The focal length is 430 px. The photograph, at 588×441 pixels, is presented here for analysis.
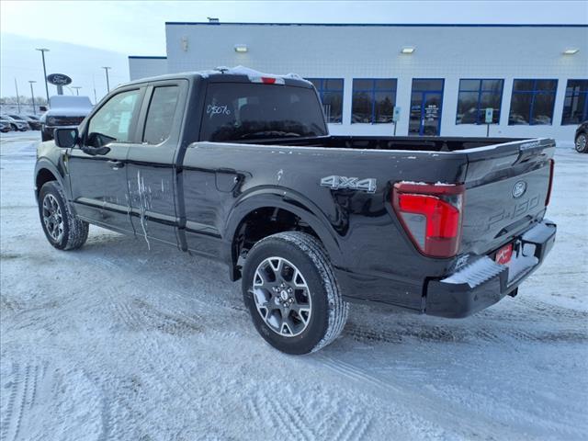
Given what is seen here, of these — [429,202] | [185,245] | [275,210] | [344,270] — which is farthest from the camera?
[185,245]

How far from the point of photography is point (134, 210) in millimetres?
3963

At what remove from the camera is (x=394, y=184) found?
2283 mm

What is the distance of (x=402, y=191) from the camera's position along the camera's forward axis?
7.38 ft

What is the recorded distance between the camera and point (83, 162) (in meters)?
4.46

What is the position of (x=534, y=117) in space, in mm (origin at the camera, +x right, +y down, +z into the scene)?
(13477, -5798, 24156)

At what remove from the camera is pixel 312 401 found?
2.46 metres

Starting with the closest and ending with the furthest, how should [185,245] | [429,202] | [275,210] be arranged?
[429,202] → [275,210] → [185,245]

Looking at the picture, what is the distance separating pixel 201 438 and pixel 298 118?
117 inches

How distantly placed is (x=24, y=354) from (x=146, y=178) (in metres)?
1.60

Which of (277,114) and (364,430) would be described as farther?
(277,114)

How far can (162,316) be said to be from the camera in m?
3.50

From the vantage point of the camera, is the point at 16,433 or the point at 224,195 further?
the point at 224,195

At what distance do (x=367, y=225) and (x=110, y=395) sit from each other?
1784 mm

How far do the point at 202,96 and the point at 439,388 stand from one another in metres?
2.69

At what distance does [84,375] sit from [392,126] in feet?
77.1

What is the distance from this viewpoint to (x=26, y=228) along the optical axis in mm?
6148

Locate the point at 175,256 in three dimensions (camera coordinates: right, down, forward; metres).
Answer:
(-1.36, 0.42, 4.94)

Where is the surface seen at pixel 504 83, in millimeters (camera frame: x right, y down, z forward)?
(11560, -7530, 23609)

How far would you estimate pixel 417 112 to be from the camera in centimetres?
2412

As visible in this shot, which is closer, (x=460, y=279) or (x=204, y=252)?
(x=460, y=279)

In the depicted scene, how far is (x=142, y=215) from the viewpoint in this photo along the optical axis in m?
3.87

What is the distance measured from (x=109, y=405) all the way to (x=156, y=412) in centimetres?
28
